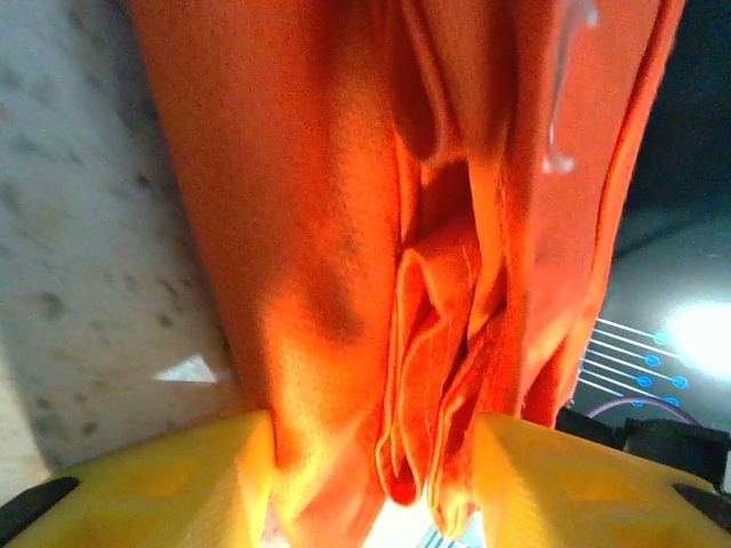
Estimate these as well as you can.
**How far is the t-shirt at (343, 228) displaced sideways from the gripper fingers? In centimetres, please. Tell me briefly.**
0.6 cm left.

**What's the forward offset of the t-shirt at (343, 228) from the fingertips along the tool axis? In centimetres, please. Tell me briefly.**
1.0 cm forward.

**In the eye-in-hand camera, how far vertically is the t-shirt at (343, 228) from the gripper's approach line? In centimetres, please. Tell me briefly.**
Around 4.3 cm up, I think.

